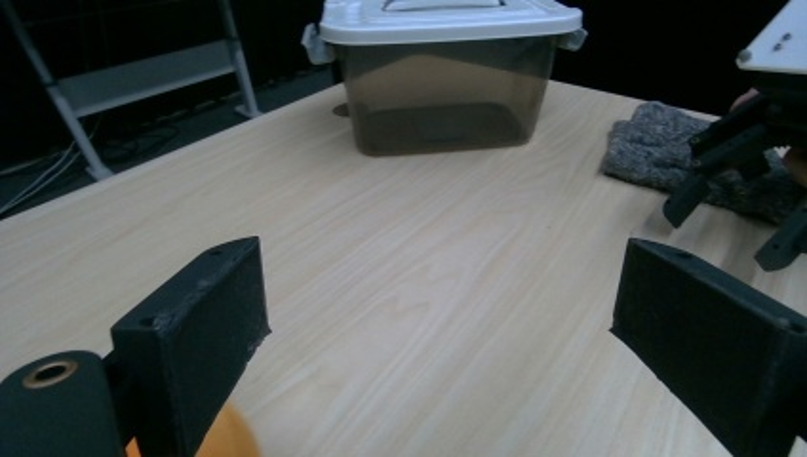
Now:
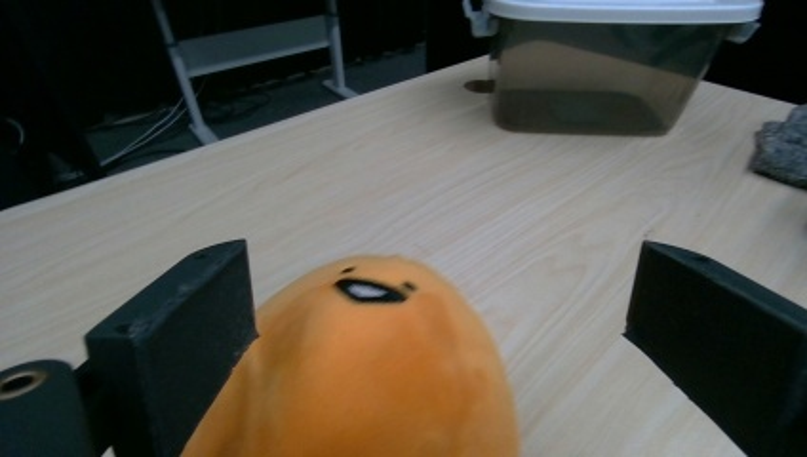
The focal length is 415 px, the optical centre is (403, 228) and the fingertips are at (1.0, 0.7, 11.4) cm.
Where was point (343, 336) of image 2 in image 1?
out of view
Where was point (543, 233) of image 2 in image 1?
[390, 269]
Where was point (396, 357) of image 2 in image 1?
out of view
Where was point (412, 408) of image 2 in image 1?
out of view
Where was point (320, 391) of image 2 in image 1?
out of view
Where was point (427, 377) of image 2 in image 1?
out of view
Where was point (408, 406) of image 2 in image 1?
out of view
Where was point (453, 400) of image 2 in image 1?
out of view
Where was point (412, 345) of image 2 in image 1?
out of view
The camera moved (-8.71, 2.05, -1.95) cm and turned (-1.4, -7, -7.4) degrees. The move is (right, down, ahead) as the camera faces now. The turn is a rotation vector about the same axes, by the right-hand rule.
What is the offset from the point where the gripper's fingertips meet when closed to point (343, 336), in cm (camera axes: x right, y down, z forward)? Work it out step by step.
Match in image 1: out of view, so can't triangulate
Estimated depth ~ 13.3 cm
Right of the camera = (x - centre x) * depth / focal length = (343 - 403) * 13.3 / 415 = -1.9 cm
Down from the camera = (y - centre y) * depth / focal length = (336 - 228) * 13.3 / 415 = 3.5 cm
Offset = (right, down, depth) - fingertips = (-1.9, 3.5, 13.3) - (1.0, 0.7, 11.4) = (-2.9, 2.8, 1.9) cm
Would the fingertips close on that exact spot? no
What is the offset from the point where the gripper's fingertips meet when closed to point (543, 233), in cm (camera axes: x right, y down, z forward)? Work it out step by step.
Match in image 1: (390, 269)
Lens distortion: small
Without the rotation = (390, 269) rotated by (1.4, 7, 7.4) degrees = (436, 260)
Disparity in x = 436 - 543 = -107 px
Pixels from centre = 436 - 403 = 33 px
Depth = (focal length * move right - pixels from centre * move ahead) / disparity = (415 * (-8.71) - 33 * (-1.95)) / (-107) = (-3614.65 - (-64.35)) / (-107) = -3550.3 / (-107) = 33.2 cm
Right of the camera = (x - centre x) * depth / focal length = (543 - 403) * 33.2 / 415 = 11.2 cm
Down from the camera = (y - centre y) * depth / focal length = (233 - 228) * 33.2 / 415 = 0.4 cm
Offset = (right, down, depth) - fingertips = (11.2, 0.4, 33.2) - (1.0, 0.7, 11.4) = (10.2, -0.3, 21.8) cm
Would the fingertips close on that exact spot? no
